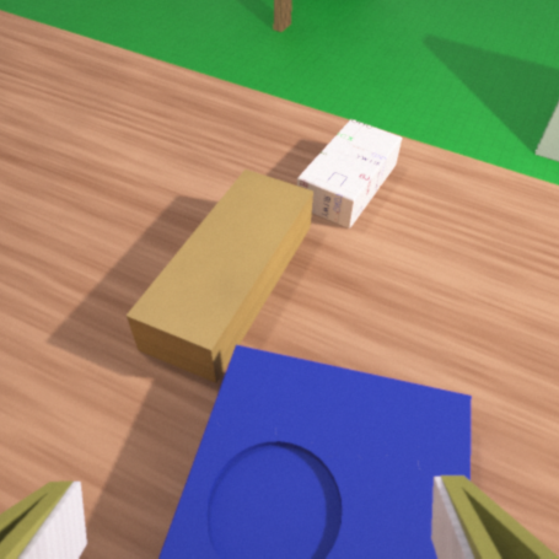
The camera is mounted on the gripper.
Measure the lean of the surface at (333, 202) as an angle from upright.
0 deg.
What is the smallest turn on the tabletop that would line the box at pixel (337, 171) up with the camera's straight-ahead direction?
30 deg.
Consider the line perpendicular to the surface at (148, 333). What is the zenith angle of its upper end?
90 deg.
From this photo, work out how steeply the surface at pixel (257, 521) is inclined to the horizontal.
0 deg.
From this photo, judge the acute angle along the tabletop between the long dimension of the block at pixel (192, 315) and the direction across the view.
65 deg.
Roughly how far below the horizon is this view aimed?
51 deg.
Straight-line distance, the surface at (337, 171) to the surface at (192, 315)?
138 millimetres.
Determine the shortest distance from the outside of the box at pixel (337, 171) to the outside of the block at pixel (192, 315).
12 millimetres.
